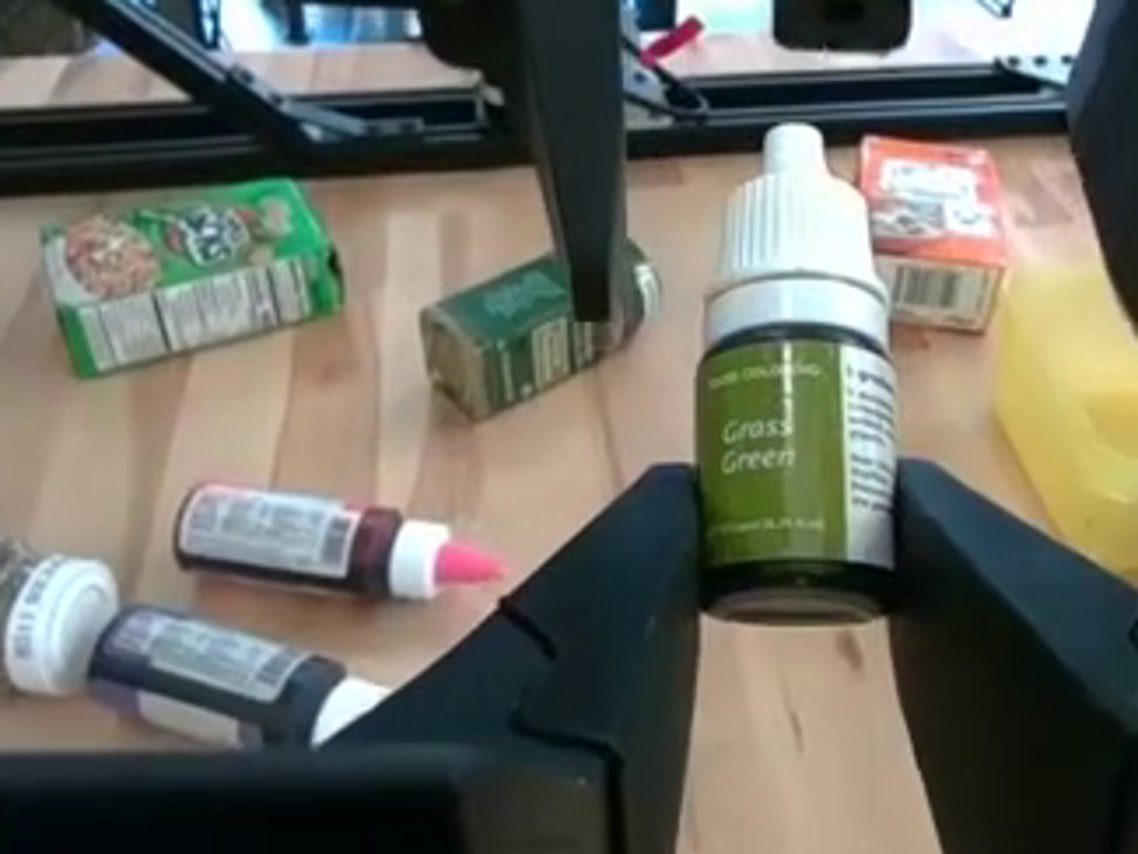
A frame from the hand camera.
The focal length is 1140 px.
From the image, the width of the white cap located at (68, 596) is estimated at 2.7 centimeters.
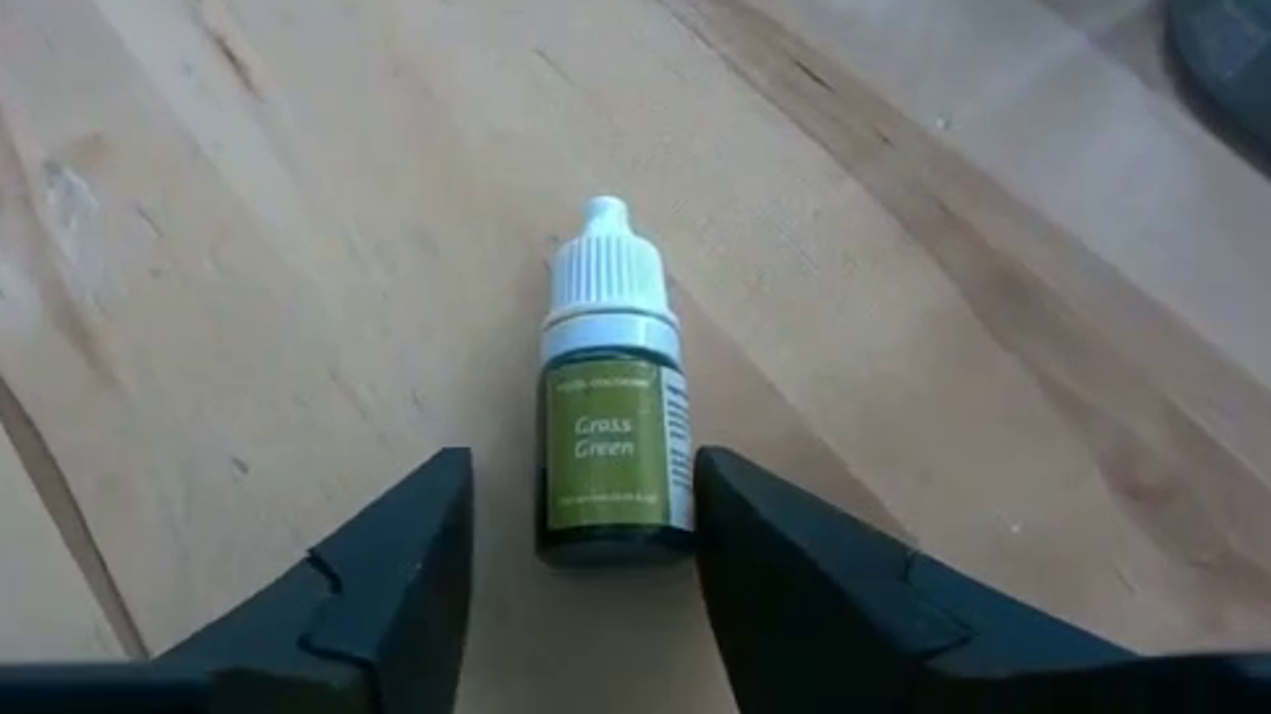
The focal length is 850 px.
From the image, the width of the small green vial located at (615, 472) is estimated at 1.7 centimeters.
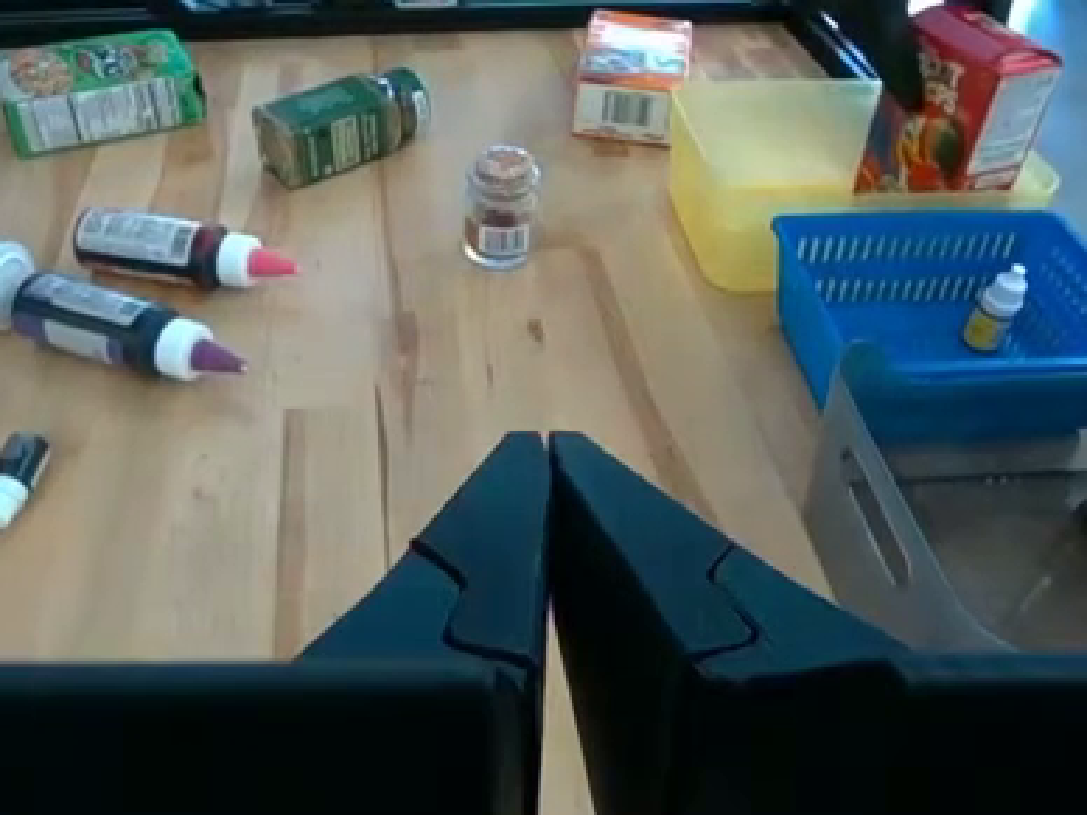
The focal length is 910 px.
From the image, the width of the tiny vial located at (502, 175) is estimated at 3.9 centimeters.
